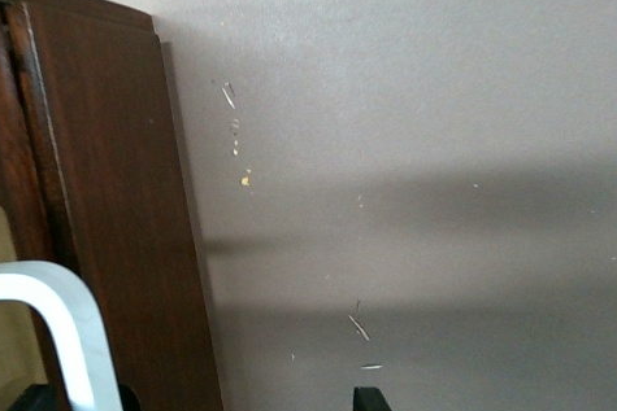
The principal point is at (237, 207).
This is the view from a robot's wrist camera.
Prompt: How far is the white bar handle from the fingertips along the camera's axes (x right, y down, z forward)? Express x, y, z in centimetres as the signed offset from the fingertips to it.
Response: (-3.1, -1.9, -3.0)

